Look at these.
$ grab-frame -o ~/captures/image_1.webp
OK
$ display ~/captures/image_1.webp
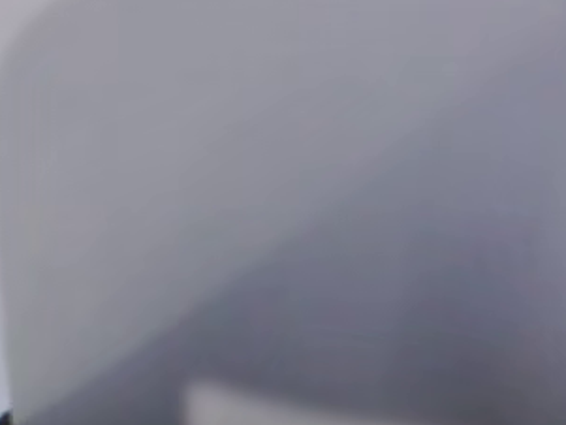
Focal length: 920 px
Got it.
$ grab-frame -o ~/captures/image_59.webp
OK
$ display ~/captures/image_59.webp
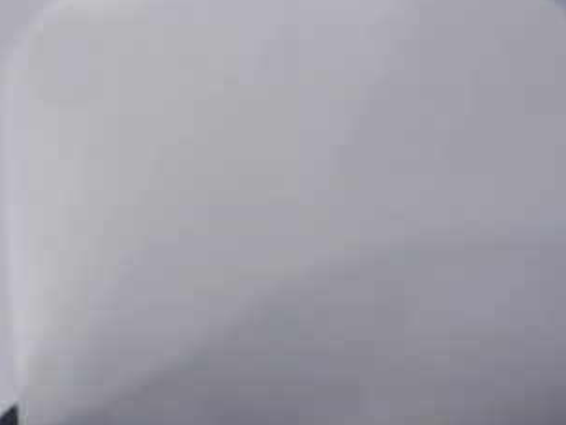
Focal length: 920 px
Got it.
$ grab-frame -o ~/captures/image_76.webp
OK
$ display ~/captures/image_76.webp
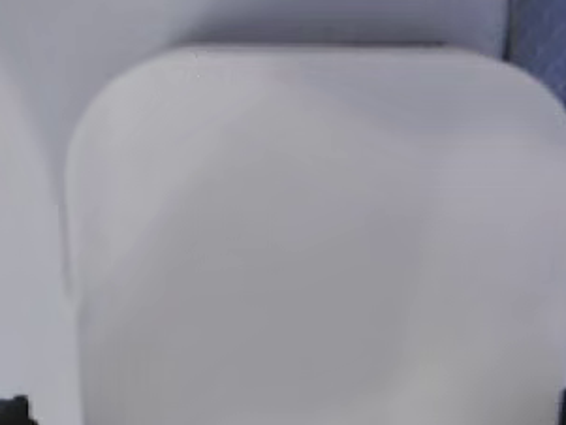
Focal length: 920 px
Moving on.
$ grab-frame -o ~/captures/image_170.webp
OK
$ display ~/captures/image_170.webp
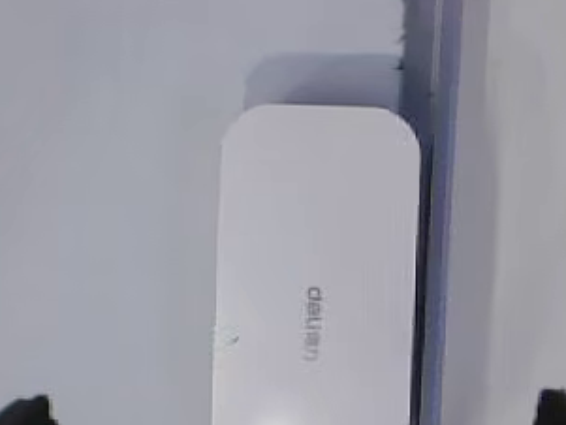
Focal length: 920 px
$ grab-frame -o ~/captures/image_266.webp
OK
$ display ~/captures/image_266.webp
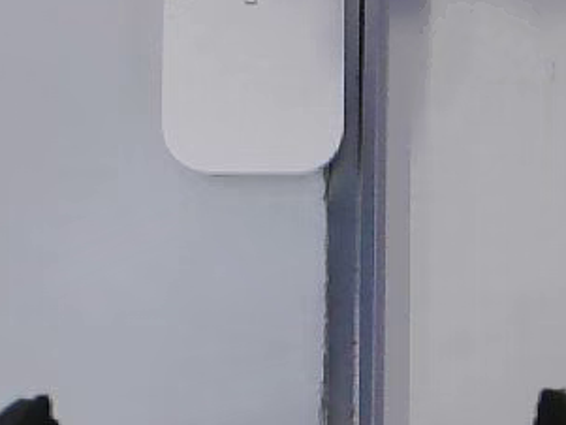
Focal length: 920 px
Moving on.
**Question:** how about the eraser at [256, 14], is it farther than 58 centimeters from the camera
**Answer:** nope

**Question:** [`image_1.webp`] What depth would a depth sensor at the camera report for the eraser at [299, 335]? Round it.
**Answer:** 9 centimeters

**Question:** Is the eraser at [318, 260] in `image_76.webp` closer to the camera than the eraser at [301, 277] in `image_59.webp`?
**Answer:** nope

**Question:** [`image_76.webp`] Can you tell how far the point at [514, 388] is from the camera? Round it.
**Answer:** 12 centimeters

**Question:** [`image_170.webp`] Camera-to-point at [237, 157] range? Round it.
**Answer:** 29 centimeters

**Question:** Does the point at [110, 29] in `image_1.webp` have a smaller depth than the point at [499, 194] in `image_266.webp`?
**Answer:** yep

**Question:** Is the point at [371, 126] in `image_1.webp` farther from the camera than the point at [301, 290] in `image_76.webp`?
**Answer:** nope

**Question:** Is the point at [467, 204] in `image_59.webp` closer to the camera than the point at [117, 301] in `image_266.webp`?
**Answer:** yep

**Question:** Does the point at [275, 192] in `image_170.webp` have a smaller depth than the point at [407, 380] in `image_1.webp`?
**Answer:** nope

